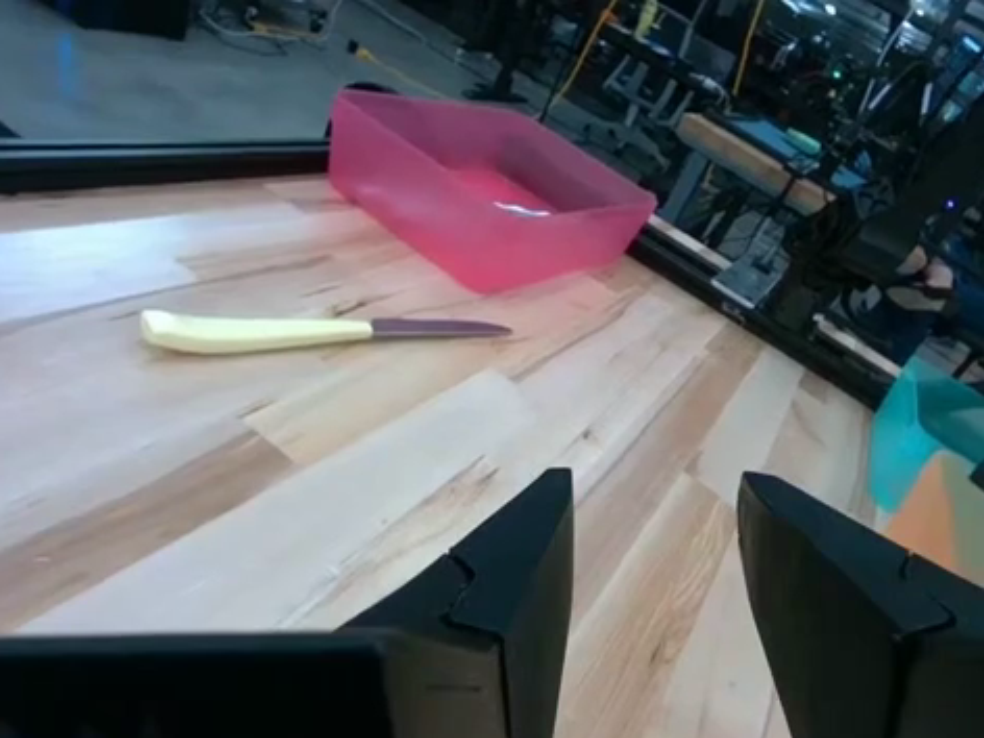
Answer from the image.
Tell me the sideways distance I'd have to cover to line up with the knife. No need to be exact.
19 centimeters to the left

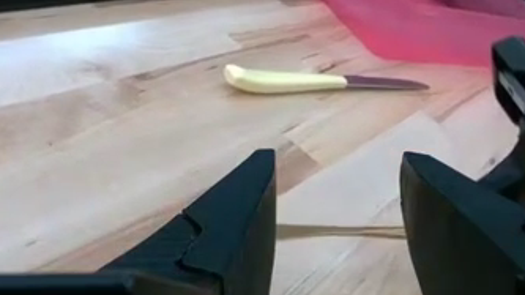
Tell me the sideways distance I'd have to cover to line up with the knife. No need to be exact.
4 centimeters to the left

